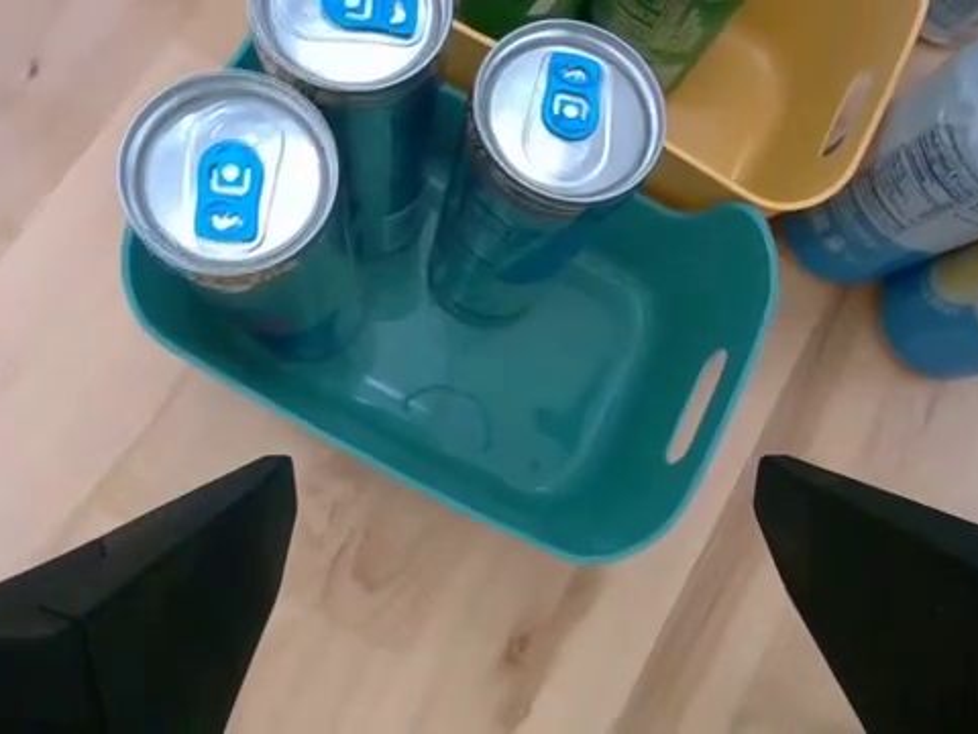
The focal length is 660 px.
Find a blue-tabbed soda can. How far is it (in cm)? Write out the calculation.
Pixel: (563, 141)
Edges: (462, 155), (625, 198)
Apparent size = √((625 − 462)² + (198 − 155)²) = 169 px
Actual size ≈ 4.8 cm
Depth = focal length × actual size / apparent size = 660 × 4.8 / 169 = 18.7 cm
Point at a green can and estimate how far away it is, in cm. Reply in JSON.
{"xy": [663, 39], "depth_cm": 26.7}
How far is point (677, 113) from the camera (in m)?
0.334
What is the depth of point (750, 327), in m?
0.240
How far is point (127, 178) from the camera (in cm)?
16.1
